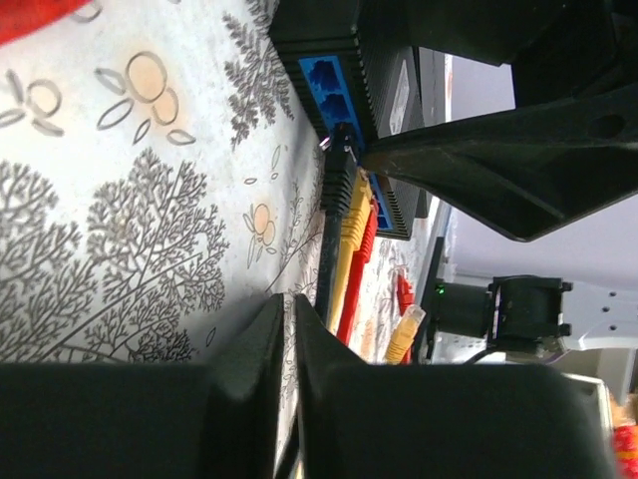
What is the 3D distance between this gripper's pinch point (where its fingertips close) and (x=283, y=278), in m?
0.010

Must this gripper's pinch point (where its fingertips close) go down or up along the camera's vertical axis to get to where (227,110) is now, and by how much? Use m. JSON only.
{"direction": "up", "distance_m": 0.055}

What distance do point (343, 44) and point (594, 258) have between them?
81.0cm

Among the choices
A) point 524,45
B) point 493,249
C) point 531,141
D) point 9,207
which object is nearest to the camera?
point 9,207

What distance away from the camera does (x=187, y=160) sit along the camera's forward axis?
10.1 cm

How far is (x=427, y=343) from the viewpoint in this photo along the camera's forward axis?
511mm

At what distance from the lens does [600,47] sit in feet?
0.552

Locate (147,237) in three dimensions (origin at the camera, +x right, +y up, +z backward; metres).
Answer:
(-0.037, 0.001, -0.091)

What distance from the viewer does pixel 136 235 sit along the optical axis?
0.087 metres

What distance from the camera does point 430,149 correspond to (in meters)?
0.153

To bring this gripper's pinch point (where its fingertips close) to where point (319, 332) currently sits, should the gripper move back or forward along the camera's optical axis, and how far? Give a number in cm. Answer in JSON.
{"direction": "back", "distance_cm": 3.9}

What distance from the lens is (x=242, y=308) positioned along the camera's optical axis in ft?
0.430

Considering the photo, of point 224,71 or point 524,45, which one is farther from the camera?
point 524,45

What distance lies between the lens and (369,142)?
16.5 centimetres

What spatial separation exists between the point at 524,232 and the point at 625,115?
2.45 inches

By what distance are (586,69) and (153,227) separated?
0.174 metres

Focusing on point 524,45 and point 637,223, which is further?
point 637,223

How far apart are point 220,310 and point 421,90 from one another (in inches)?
6.97

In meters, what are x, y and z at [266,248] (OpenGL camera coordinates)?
(-0.018, -0.003, -0.143)

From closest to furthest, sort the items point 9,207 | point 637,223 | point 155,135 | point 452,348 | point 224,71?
point 9,207
point 155,135
point 224,71
point 452,348
point 637,223

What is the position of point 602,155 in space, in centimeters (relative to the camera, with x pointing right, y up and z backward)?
(9.4, 2.8, -14.7)

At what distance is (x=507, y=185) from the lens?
0.160m

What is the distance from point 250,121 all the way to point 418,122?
134mm

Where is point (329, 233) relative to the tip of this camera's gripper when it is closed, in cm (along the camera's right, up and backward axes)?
(1.4, 2.3, -0.9)

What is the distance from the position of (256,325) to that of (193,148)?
0.162 ft

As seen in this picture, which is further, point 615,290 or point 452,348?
point 452,348

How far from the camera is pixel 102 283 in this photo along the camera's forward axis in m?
0.080
